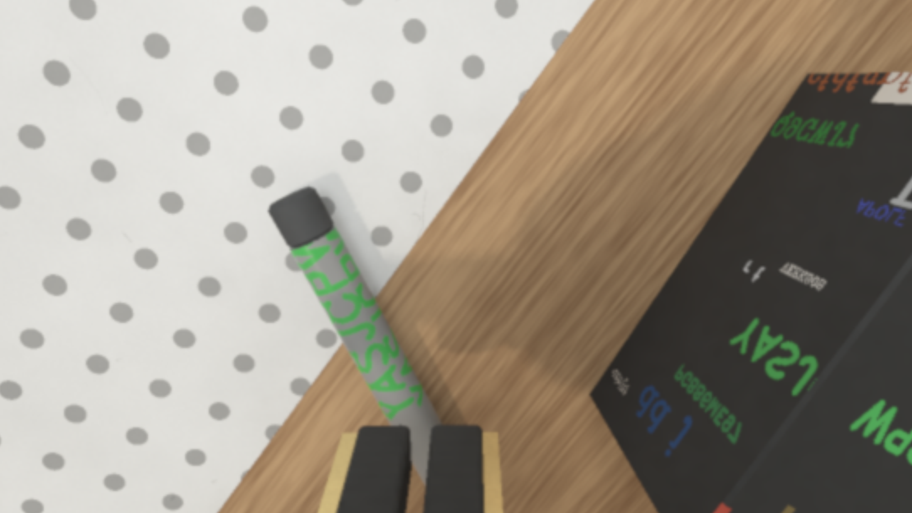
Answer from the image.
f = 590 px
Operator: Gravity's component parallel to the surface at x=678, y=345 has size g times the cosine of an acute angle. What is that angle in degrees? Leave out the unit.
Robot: 0
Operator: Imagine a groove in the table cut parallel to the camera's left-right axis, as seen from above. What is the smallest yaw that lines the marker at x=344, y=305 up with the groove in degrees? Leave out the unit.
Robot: 66
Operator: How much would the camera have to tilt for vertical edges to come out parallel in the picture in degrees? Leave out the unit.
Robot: 73
